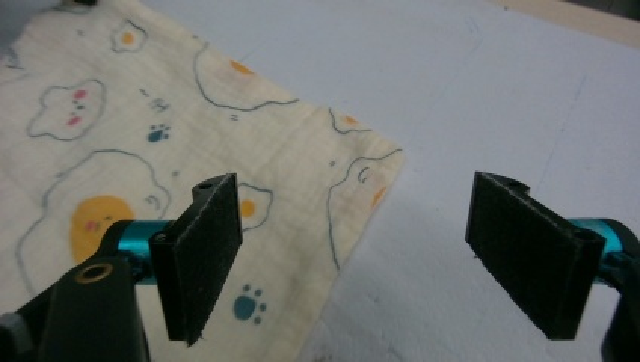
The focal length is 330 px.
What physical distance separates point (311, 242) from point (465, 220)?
7.8 centimetres

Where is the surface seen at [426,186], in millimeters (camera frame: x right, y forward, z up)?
(57, 175, -3)

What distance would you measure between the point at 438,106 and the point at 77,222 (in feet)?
0.706

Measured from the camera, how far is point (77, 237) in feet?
0.547

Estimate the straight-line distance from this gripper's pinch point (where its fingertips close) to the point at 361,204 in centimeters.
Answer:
6.0

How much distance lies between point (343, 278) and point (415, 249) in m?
0.038

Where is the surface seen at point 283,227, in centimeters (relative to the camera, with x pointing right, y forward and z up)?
(-1.8, 16.6, -2.4)

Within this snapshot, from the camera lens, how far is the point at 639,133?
0.188 metres

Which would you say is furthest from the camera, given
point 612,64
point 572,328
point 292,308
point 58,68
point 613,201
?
point 58,68

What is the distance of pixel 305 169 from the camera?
7.23 inches

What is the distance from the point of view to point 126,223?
0.258 ft

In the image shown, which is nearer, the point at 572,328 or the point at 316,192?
the point at 572,328

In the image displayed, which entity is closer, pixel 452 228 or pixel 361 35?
pixel 452 228

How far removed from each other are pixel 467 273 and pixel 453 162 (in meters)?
0.062

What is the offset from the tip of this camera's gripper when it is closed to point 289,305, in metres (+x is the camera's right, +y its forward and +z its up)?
(-0.022, 0.033, -0.049)

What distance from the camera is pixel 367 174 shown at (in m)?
0.181

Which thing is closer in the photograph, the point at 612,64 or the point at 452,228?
the point at 452,228

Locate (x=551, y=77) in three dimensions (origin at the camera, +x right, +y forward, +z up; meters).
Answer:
(0.153, 0.215, 0.068)

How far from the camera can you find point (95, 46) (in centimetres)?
25.2

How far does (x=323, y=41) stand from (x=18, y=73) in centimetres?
22.4

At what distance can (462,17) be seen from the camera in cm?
25.2

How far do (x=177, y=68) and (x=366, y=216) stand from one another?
0.172 metres

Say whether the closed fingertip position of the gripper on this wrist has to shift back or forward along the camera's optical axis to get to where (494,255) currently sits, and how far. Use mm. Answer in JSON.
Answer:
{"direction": "back", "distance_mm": 21}

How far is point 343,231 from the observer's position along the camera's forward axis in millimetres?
163

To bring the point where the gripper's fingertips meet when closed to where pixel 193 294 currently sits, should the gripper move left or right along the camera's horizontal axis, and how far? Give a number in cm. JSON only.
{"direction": "left", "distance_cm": 3.7}

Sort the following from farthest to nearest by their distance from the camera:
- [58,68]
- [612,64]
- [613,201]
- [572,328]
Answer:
[58,68]
[612,64]
[613,201]
[572,328]

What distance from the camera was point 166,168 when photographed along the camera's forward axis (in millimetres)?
188
